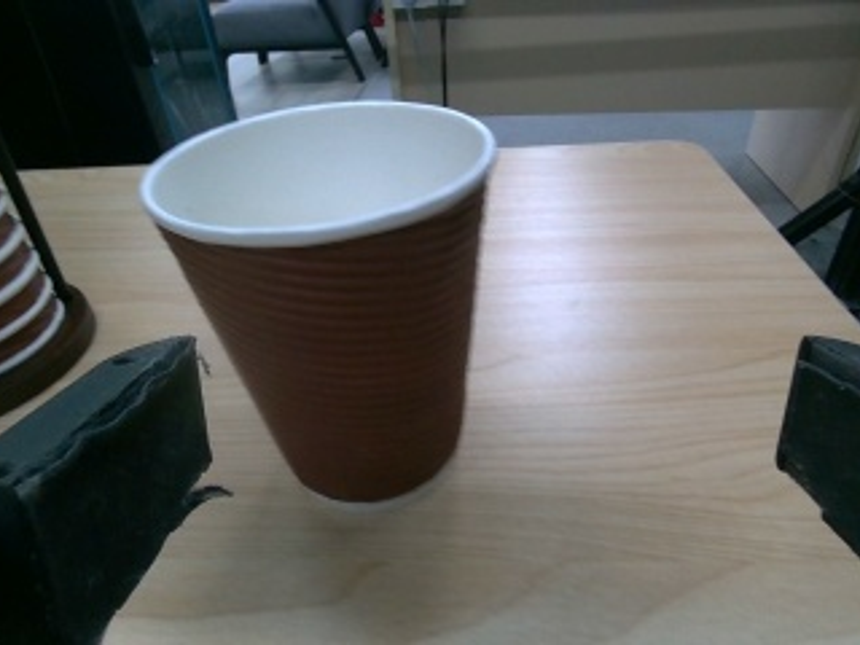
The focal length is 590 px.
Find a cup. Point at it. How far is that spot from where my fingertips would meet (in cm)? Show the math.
Where the fingertips would meet: pixel (487, 367), depth: about 11.2 cm
Cup: pixel (331, 296), depth: about 12.7 cm
Ahead = object depth - fingertip depth = 12.7 - 11.2 = 1.5 cm
Right of the fingertips: about -3.3 cm
Down from the fingertips: about -1.4 cm
Total distance = sqrt(ahead^2 + right^2 + down^2) = sqrt(1.5^2 + (-3.3)^2 + (-1.4)^2) = 3.9 cm
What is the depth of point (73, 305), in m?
0.280
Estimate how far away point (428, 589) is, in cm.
16.7
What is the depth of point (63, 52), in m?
1.246
